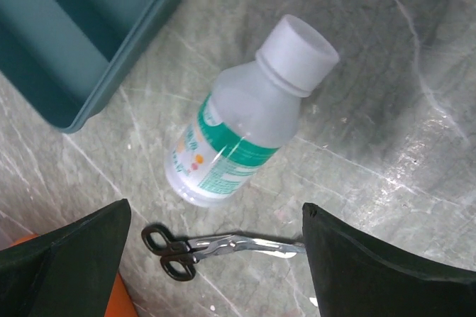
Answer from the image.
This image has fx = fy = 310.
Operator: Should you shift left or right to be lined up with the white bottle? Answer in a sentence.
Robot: Relative to my fingers, the white bottle is on my right.
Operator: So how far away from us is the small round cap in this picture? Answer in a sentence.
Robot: Relative to the camera, the small round cap sits at a depth of 4.6 inches.
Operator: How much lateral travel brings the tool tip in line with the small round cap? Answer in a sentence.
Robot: The off-center distance of the small round cap from the gripper centerline is 1.3 inches to the right.
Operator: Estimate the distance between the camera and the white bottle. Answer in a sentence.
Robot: The depth of the white bottle is 5.2 inches.
